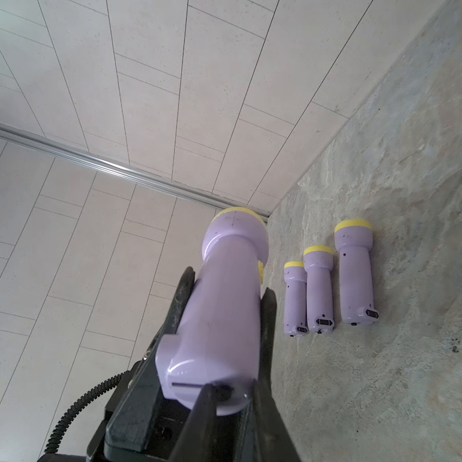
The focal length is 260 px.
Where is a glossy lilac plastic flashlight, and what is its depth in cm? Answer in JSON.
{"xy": [224, 303], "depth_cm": 11.5}
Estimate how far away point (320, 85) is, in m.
0.457
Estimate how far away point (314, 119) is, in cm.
51.7
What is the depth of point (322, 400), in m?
0.373
